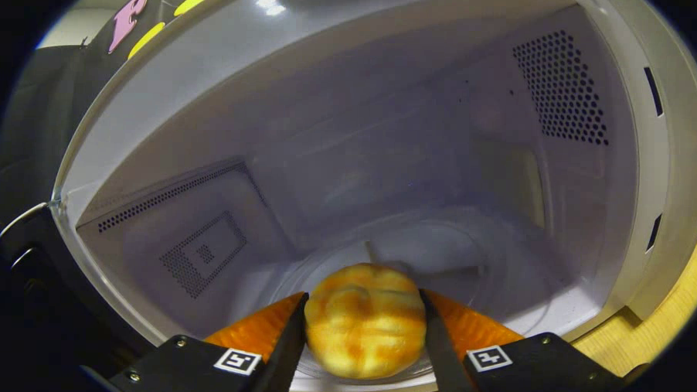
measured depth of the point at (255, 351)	2.7 in
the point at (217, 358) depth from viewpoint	2.2 in
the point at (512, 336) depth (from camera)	2.5 in
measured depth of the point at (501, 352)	2.1 in
